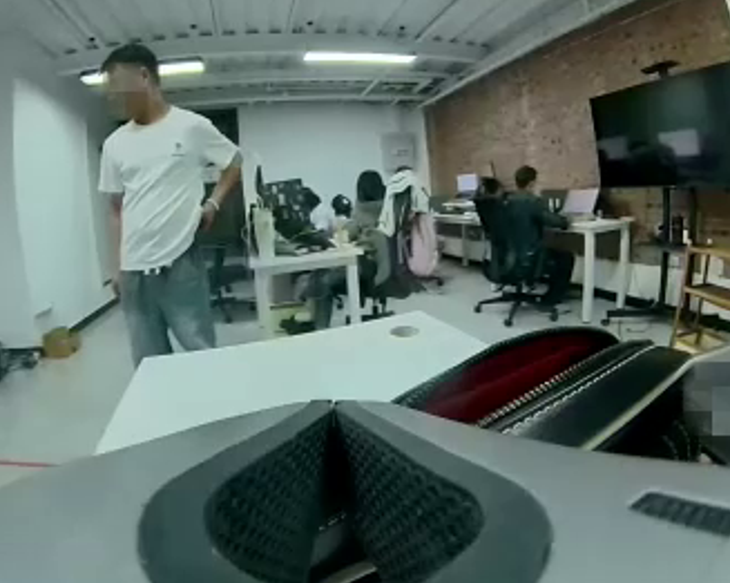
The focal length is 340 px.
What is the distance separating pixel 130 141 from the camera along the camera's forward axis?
38.89 inches

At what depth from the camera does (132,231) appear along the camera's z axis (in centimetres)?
106.4

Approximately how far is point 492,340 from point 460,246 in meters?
2.499

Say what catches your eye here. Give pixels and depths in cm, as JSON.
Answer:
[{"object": "person", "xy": [161, 226], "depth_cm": 107.7}]

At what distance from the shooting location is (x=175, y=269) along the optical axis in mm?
1144

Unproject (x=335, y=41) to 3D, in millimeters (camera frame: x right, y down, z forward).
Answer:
(-254, -2610, 2950)

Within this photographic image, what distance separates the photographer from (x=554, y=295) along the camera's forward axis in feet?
8.555

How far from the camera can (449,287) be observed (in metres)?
3.675

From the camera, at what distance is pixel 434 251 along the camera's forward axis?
231.4cm

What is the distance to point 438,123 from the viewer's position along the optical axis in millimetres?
4783

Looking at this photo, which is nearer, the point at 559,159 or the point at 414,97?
the point at 559,159

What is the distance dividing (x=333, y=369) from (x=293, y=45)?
11.610ft

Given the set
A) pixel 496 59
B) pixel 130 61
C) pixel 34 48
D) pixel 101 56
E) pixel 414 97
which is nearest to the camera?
pixel 130 61

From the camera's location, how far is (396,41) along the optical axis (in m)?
3.133

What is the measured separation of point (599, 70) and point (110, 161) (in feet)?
11.841

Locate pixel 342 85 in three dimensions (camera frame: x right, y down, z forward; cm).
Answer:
(-26.6, -286.1, 417.7)

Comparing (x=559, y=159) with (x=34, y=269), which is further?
(x=559, y=159)

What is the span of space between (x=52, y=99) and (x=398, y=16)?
11.694ft
